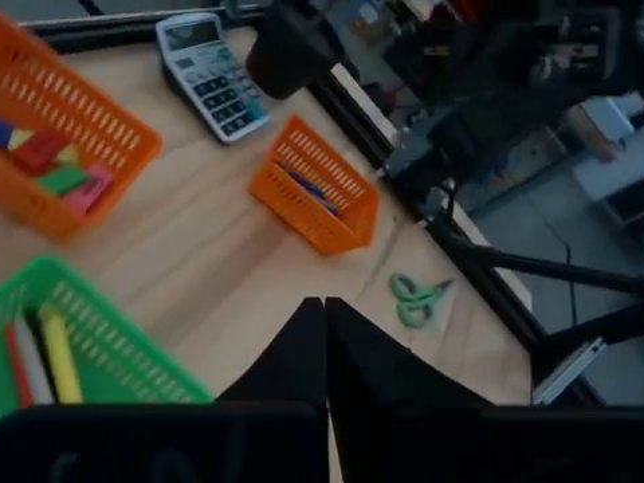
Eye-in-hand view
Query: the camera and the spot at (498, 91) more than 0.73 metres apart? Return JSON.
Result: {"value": false}
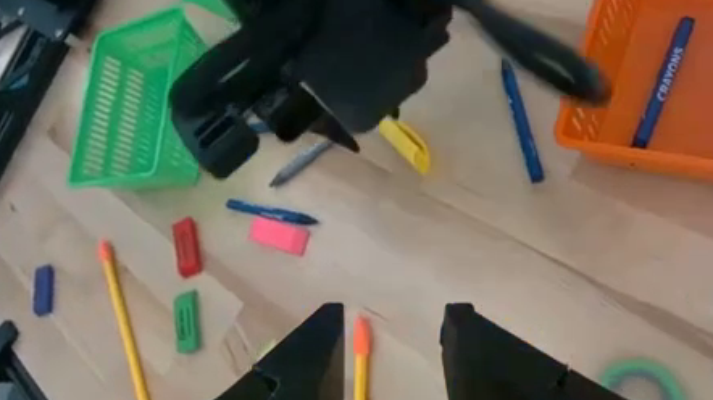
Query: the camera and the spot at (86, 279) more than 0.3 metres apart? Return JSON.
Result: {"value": true}
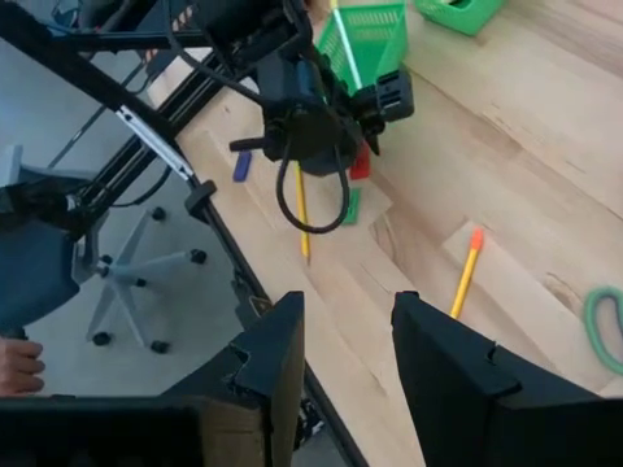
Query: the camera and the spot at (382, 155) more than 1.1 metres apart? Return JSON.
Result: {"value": false}
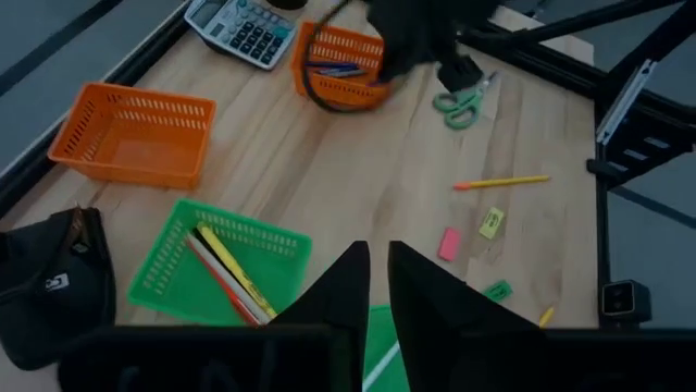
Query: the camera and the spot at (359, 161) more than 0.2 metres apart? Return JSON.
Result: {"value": true}
